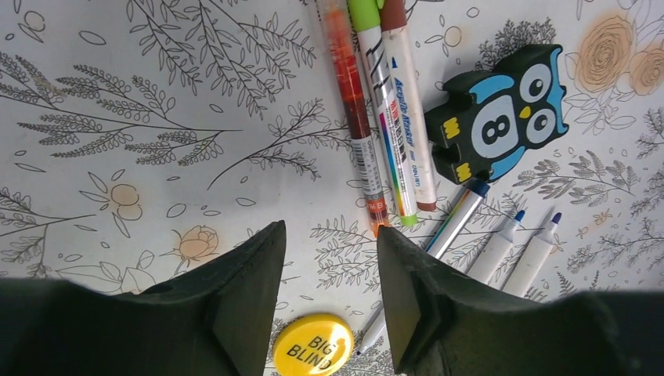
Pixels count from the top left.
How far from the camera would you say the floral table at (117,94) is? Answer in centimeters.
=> 12.8cm.
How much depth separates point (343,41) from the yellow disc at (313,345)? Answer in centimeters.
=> 6.4cm.
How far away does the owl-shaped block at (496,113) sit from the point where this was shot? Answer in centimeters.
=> 15.8cm.
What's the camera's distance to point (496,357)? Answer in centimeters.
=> 4.9cm.
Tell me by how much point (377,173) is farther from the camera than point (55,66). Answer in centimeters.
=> 4.4cm.
